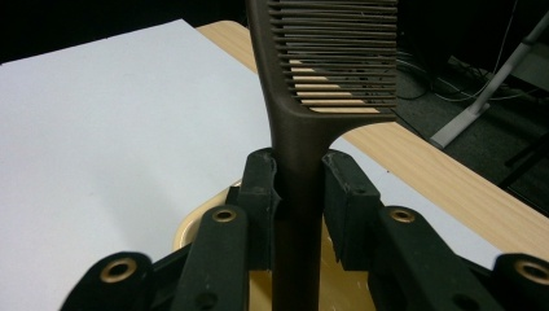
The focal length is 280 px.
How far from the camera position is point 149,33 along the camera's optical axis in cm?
41.7

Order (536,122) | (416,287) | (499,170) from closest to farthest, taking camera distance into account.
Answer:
(416,287) → (499,170) → (536,122)

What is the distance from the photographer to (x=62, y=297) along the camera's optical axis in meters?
0.186

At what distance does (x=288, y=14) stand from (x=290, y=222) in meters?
0.067

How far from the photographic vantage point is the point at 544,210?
1018mm

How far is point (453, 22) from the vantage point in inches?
47.44

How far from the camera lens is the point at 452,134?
1.238 metres

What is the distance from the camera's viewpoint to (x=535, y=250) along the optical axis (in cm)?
25.5

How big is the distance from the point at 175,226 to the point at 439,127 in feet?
4.516

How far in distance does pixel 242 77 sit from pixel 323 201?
0.301m

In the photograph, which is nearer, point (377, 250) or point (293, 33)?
point (377, 250)

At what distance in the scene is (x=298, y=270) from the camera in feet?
0.297

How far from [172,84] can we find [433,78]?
1452 millimetres

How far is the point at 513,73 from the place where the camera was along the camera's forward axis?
1175 mm

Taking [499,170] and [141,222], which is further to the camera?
[499,170]

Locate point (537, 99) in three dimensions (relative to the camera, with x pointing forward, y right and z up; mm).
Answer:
(1388, 1309, 277)

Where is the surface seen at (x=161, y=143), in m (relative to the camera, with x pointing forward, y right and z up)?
(0.280, -0.113, 0.012)
